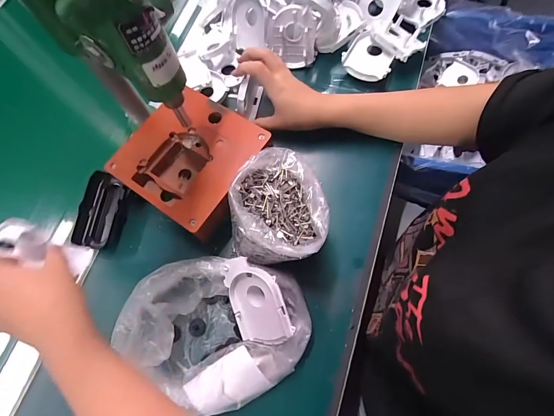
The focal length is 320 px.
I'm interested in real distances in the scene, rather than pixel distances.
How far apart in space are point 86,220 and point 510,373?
46.5cm

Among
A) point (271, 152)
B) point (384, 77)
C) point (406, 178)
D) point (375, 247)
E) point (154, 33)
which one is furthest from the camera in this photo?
point (406, 178)

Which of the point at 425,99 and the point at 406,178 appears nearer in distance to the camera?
the point at 425,99

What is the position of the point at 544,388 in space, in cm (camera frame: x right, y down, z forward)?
(13.6, 9.1, 16.1)

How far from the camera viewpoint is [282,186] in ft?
1.13

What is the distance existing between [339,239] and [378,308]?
11.3 cm

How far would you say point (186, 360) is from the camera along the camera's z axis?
37.3 centimetres

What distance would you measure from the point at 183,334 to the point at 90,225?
197mm

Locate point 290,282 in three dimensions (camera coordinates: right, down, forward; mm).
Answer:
(15, 86, 367)

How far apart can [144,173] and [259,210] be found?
0.528 feet

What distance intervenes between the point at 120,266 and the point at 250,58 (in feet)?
1.07

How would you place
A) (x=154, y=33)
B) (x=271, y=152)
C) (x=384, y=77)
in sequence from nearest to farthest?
(x=154, y=33), (x=271, y=152), (x=384, y=77)

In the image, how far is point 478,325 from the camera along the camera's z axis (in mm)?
208

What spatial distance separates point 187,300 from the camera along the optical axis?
14.63 inches

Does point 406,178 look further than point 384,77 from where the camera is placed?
Yes

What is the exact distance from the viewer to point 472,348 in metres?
0.20

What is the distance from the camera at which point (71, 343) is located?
264mm

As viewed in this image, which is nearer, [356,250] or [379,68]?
[356,250]

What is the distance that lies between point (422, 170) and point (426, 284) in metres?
0.39

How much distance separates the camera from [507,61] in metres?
0.69

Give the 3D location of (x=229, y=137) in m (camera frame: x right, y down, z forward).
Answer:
(-0.058, -0.086, 0.387)

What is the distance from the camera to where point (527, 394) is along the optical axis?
0.541 feet

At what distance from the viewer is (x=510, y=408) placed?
0.17 metres
